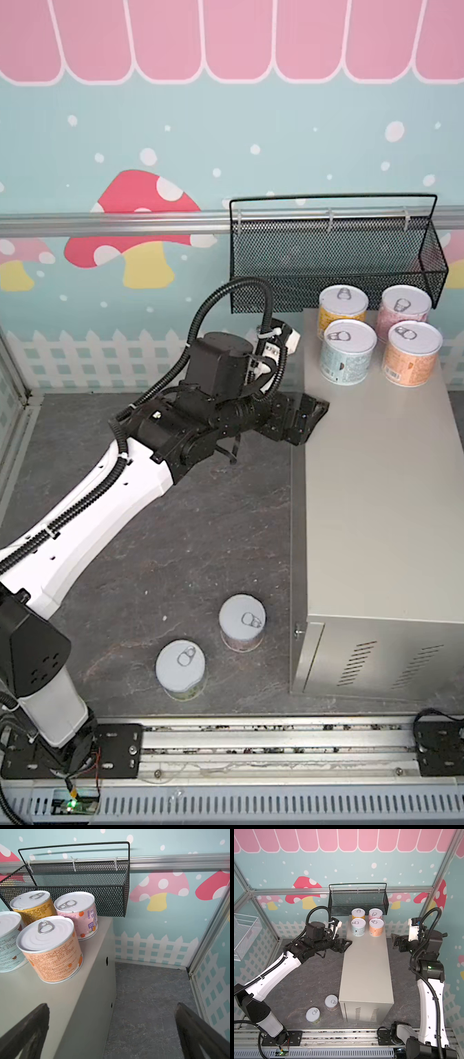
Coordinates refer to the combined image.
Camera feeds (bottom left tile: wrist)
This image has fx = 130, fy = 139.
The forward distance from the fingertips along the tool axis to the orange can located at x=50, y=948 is 0.071 m.
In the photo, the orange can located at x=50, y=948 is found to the left of the gripper.
